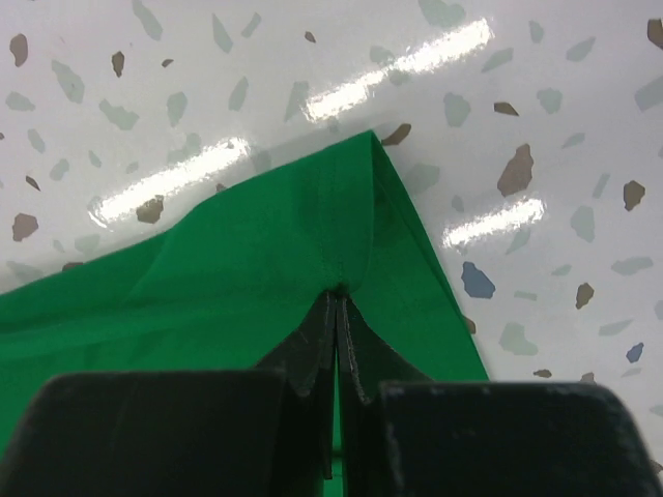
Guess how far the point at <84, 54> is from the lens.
18.1 centimetres
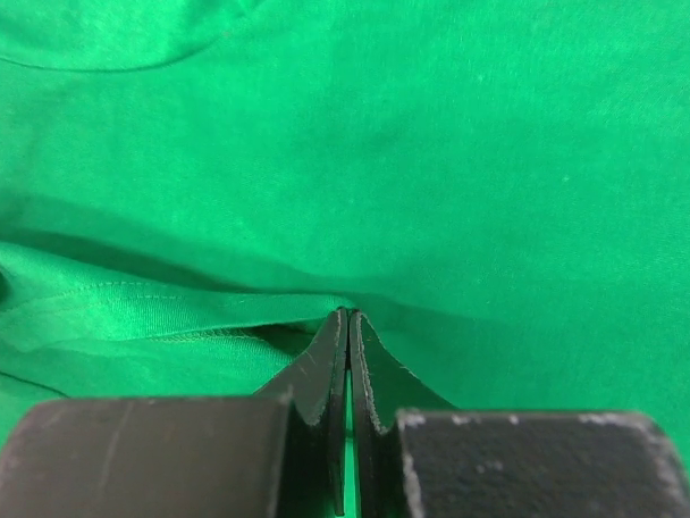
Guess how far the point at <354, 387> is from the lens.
8.6 centimetres
